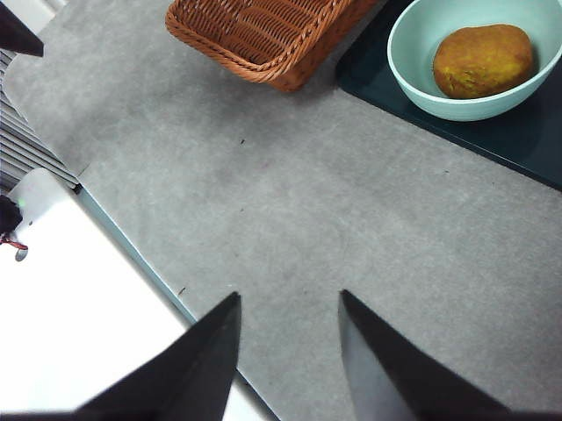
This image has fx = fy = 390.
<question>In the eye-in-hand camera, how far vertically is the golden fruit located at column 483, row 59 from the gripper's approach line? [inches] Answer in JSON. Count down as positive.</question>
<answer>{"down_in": -2.7}</answer>
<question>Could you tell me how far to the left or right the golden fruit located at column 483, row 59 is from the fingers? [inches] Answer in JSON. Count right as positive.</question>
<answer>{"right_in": 5.5}</answer>
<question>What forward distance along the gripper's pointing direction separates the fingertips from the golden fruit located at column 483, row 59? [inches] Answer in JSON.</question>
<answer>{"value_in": 8.0}</answer>
